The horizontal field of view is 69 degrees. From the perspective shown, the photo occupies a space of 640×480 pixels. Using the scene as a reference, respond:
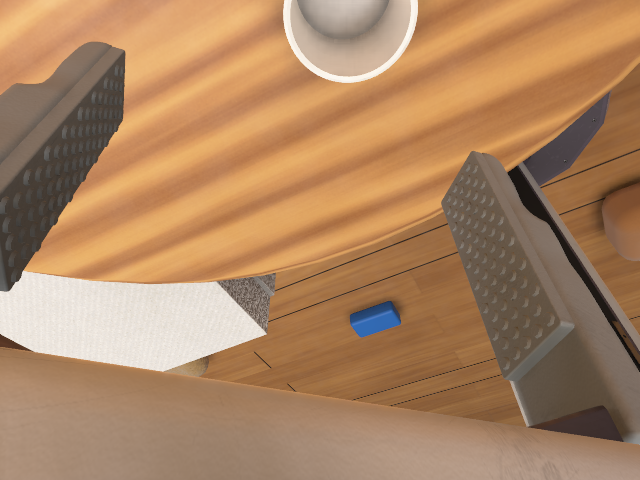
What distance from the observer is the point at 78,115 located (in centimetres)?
10.1

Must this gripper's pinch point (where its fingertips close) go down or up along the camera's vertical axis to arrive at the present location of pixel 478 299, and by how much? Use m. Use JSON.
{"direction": "down", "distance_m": 0.048}

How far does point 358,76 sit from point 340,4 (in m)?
0.07

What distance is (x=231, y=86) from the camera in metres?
0.38

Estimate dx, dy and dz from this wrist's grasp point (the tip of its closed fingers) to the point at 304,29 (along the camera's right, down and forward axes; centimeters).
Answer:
(-0.5, -11.5, 18.2)

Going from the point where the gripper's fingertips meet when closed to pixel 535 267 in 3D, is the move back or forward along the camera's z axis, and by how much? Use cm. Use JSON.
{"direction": "back", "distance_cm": 3.6}

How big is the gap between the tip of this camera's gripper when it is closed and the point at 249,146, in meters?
0.28

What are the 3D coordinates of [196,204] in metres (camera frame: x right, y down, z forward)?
(-0.122, -0.035, 0.456)

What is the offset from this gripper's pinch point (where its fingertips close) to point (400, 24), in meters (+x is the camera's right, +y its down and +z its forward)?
(0.057, -0.107, 0.155)

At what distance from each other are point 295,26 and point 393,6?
74 millimetres

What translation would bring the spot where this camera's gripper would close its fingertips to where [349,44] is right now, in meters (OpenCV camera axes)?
(0.027, -0.112, 0.199)

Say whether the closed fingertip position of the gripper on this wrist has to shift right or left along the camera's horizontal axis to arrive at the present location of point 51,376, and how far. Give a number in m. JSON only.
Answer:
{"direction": "left", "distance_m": 0.020}

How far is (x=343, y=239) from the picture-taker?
48.9cm

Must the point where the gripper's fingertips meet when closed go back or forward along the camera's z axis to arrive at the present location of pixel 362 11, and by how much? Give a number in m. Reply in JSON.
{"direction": "forward", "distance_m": 0.196}

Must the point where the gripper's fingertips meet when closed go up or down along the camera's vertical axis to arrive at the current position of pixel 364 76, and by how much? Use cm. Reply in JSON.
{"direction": "up", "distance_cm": 7.4}

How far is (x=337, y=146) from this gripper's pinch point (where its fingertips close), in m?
0.28

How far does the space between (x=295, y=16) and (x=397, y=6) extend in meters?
0.07

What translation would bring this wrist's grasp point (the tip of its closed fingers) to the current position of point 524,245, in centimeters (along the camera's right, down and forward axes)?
(5.5, 3.3, -3.0)

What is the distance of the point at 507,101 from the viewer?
39.2 cm

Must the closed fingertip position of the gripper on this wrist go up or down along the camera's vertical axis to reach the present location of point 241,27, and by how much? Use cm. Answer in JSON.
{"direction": "up", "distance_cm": 12.8}
